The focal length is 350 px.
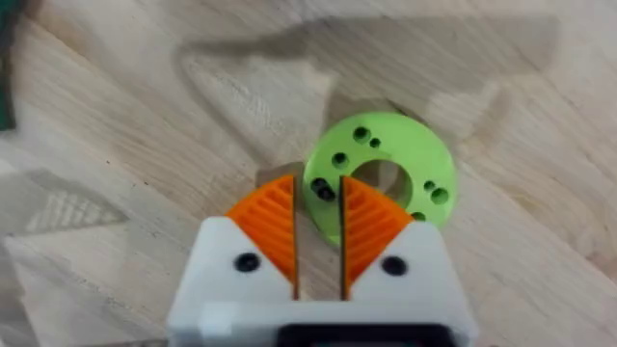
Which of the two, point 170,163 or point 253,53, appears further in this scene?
point 170,163

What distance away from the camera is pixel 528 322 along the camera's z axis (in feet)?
0.807

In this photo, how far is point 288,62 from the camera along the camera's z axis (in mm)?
205

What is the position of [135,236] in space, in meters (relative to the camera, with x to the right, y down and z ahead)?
(-0.121, 0.047, 0.241)

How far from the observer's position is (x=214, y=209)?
0.233 m

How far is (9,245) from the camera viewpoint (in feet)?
0.812

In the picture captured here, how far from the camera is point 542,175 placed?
21.7 cm

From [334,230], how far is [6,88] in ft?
0.720

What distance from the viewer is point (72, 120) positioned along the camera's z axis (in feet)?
0.723

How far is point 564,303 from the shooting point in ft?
0.789

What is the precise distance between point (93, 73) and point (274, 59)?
110mm

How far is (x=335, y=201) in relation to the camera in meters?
0.205

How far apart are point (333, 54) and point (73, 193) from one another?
0.192m

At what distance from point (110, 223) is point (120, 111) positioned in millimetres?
78

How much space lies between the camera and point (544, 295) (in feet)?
0.787

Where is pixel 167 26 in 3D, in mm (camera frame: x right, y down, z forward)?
(-84, -82, 203)

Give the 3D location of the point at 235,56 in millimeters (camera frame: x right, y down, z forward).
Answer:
(-45, -66, 206)

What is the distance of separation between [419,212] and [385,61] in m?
0.091

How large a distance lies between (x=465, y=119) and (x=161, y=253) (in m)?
0.217
